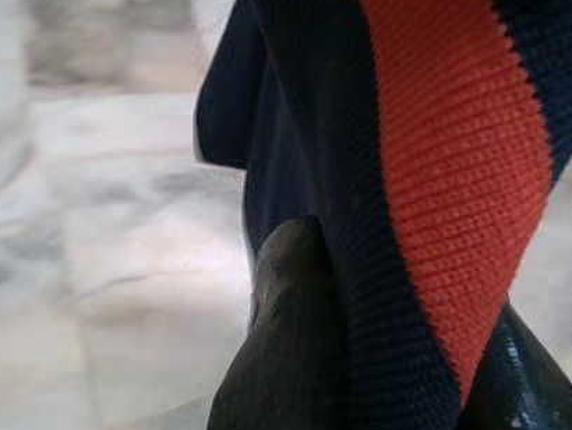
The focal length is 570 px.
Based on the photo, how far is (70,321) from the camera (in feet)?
2.607

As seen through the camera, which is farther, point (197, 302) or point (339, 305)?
point (197, 302)

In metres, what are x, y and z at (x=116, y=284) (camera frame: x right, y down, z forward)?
(-0.239, 0.099, 0.818)

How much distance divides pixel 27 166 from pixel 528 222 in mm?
948

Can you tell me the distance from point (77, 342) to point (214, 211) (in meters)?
0.262

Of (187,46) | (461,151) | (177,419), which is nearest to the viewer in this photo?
(461,151)

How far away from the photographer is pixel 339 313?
0.208 ft

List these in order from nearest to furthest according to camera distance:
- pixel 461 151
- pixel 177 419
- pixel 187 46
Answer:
pixel 461 151, pixel 177 419, pixel 187 46

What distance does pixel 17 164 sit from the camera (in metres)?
0.903

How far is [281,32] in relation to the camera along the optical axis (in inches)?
2.86

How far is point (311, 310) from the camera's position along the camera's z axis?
0.064 m

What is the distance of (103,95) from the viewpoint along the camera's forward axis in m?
0.952

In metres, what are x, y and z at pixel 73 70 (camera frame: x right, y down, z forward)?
(-0.354, -0.241, 0.974)

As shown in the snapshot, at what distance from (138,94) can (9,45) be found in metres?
0.249

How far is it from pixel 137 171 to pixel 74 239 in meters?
0.138

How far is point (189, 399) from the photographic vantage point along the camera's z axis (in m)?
0.750

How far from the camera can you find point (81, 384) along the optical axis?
757 mm

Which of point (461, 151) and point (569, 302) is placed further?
point (569, 302)

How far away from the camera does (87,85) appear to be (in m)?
0.960

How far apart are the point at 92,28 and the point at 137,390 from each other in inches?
24.71

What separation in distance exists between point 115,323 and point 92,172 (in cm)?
24.5

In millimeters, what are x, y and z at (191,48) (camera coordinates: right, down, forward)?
(-161, -287, 994)

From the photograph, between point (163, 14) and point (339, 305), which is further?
point (163, 14)
